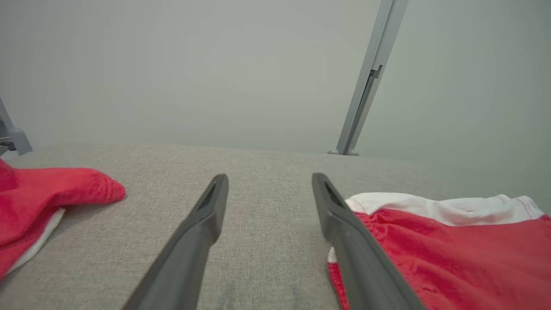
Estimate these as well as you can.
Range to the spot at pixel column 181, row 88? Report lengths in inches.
That's 21.8 inches.

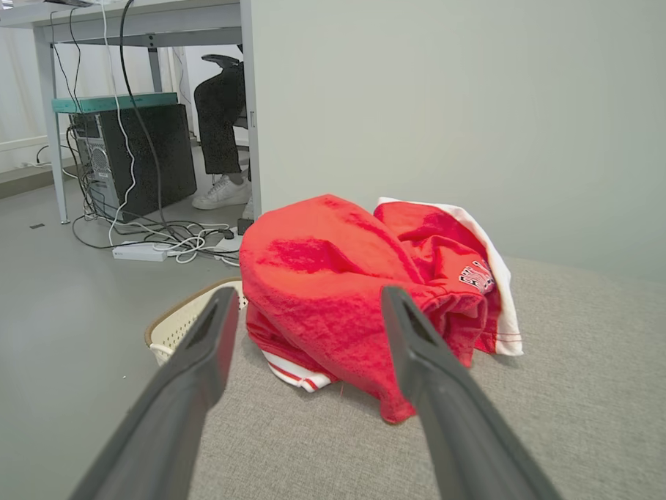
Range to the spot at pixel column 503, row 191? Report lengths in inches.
That's 29.5 inches.

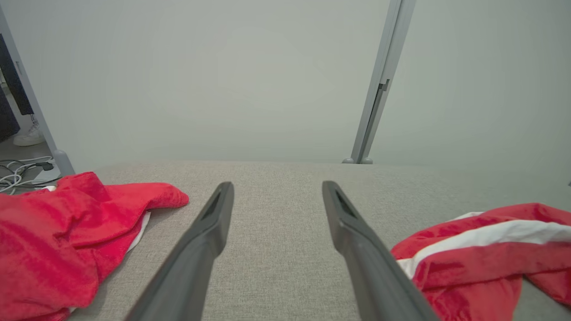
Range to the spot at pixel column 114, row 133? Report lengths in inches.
That's 26.5 inches.

